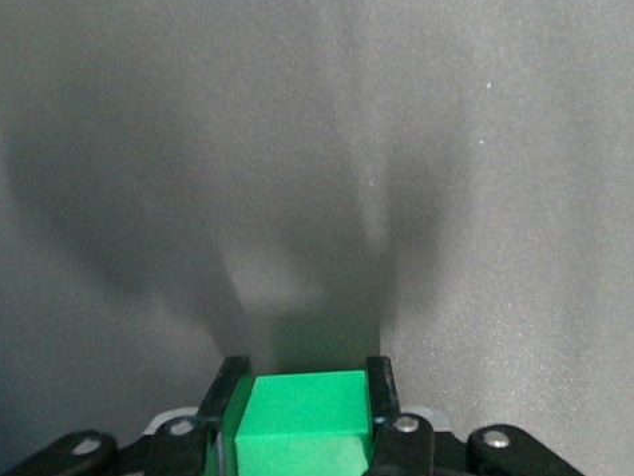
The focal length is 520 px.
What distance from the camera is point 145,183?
16.0cm

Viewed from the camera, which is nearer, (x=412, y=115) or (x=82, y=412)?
(x=412, y=115)

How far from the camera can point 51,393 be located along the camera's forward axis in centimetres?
18.4

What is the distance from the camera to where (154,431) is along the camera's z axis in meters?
0.123

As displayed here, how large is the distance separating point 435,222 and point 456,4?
0.201 ft

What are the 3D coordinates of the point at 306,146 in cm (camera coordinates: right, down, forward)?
(-0.3, -2.7, 15.1)

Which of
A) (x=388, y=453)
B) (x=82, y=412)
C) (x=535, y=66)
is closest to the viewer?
(x=388, y=453)

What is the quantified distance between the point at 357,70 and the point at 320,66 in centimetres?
1.1

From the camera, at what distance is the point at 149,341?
0.572 ft

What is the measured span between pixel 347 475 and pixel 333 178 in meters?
0.080

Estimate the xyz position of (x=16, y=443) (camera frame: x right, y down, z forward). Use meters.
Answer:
(-0.106, 0.072, 0.191)

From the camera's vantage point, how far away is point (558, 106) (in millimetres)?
140

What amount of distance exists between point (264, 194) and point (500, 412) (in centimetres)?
10.2

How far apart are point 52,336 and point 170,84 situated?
9.4 centimetres

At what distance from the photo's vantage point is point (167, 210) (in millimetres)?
161

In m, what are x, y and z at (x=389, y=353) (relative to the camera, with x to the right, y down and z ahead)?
(0.023, 0.037, 0.165)

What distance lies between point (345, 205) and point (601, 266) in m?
0.078

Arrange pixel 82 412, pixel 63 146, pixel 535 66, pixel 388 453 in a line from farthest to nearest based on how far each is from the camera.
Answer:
pixel 82 412, pixel 63 146, pixel 535 66, pixel 388 453

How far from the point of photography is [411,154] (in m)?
0.148

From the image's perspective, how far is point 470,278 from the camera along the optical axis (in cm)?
15.6

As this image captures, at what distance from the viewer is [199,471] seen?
10.0 cm

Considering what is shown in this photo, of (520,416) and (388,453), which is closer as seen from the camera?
(388,453)

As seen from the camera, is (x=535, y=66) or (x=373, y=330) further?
(x=373, y=330)
